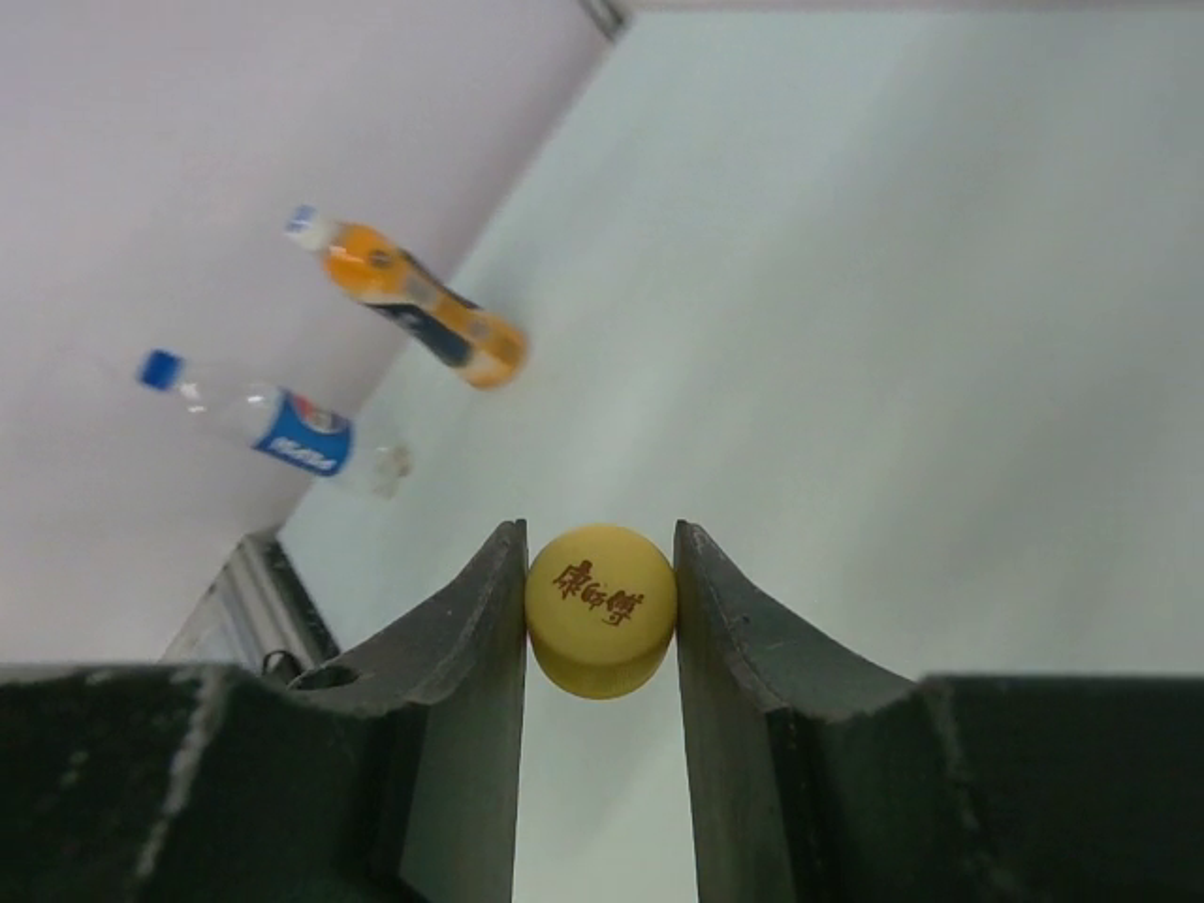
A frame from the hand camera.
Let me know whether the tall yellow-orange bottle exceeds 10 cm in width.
No
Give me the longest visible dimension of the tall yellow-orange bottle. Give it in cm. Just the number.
22.1
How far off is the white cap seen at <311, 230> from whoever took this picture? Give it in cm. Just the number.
52.7
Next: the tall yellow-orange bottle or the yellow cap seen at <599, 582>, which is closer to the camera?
yellow cap
